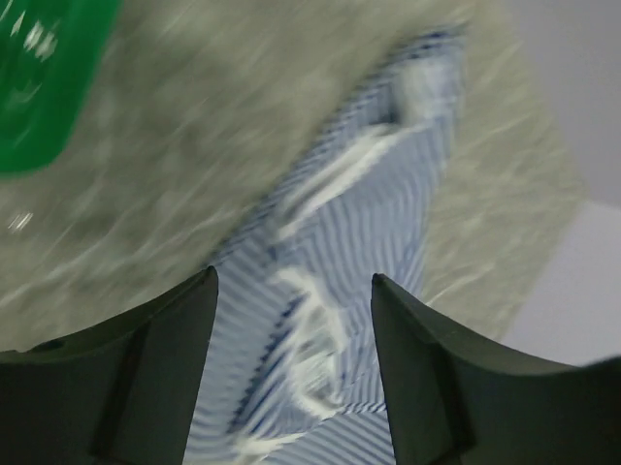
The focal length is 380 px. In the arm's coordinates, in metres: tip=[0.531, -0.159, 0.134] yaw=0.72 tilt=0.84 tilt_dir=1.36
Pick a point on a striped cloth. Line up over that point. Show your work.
Striped cloth: pixel (374, 165)
Going straight down, the gripper lands at: (186, 213)
Error right in the picture ~ 0.149 m
Error up in the picture ~ 0.008 m
Picture right, in the arm's axes = (cos(yaw), sin(yaw)) = (cos(0.72), sin(0.72)) = (0.752, 0.659)
Picture up, in the arm's axes = (-sin(yaw), cos(yaw)) = (-0.659, 0.752)
Move = error right * picture right + error up * picture up = 0.149 * (0.752, 0.659) + 0.008 * (-0.659, 0.752) = (0.107, 0.104) m
Goal = tip + move = (0.531, -0.159) + (0.107, 0.104) = (0.638, -0.055) m
Distance to move = sqrt(0.107**2 + 0.104**2) = 0.149 m
Lined up before moving (within 0.02 m)? 0.149 >= 0.02, so no
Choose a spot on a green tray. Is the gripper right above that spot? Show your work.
Green tray: pixel (52, 39)
Going straight down, the gripper lands at: (186, 213)
Error right in the picture ~ -0.057 m
Error up in the picture ~ 0.083 m
Picture right, in the arm's axes = (cos(yaw), sin(yaw)) = (cos(0.72), sin(0.72)) = (0.752, 0.659)
Picture up, in the arm's axes = (-sin(yaw), cos(yaw)) = (-0.659, 0.752)
Move = error right * picture right + error up * picture up = -0.057 * (0.752, 0.659) + 0.083 * (-0.659, 0.752) = (-0.098, 0.025) m
Goal = tip + move = (0.531, -0.159) + (-0.098, 0.025) = (0.433, -0.134) m
Distance to move = sqrt((-0.098)**2 + 0.025**2) = 0.101 m
Lined up (within 0.02 m)? 0.101 >= 0.02, so no
